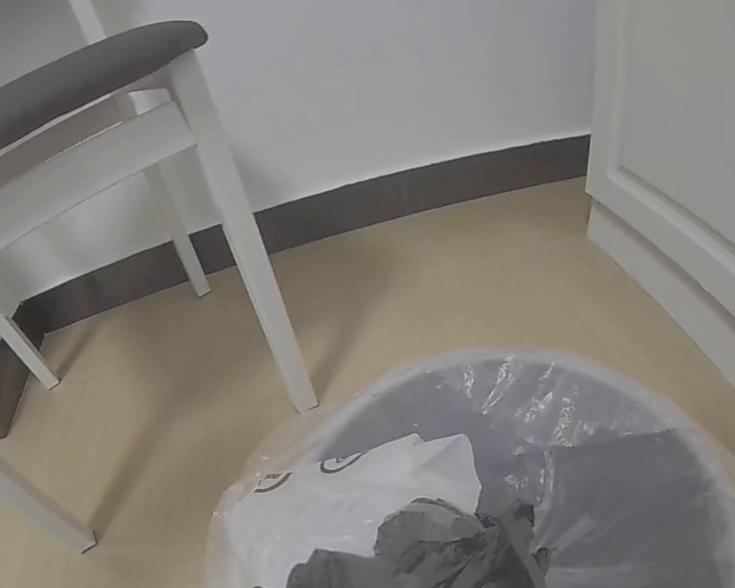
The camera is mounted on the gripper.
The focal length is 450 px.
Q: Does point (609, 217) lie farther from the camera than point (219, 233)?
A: Nope.
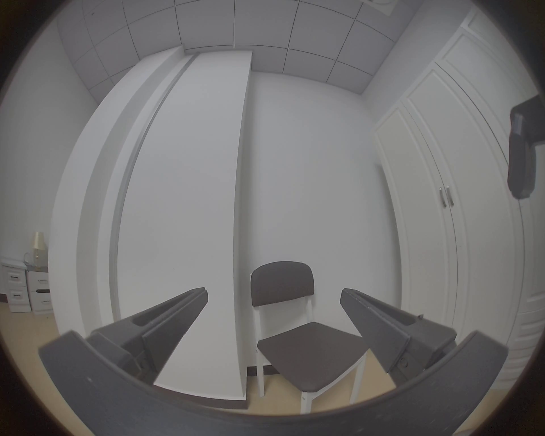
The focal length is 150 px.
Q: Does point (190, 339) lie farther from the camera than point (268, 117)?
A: Nope.
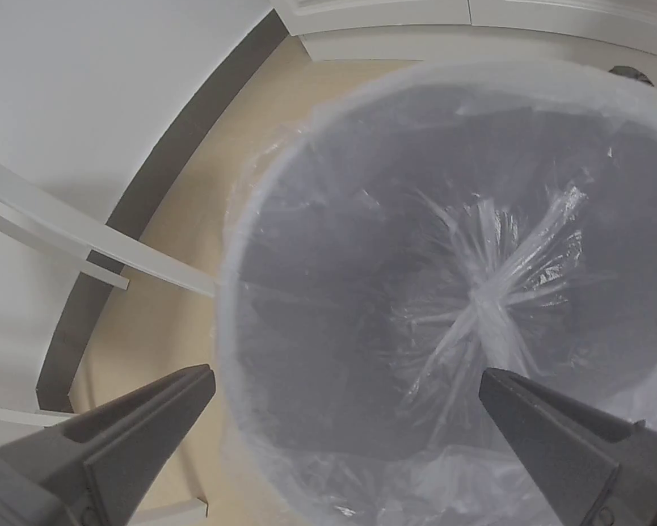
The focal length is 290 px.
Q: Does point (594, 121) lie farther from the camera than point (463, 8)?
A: Nope.
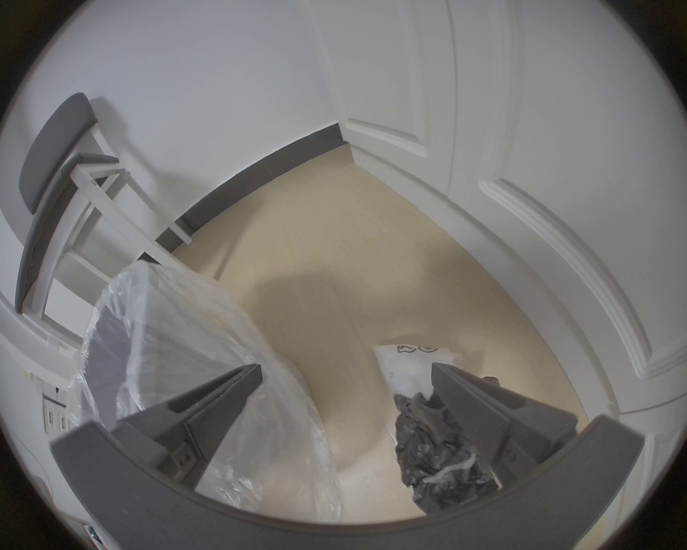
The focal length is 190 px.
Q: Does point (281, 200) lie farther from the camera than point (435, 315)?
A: Yep.
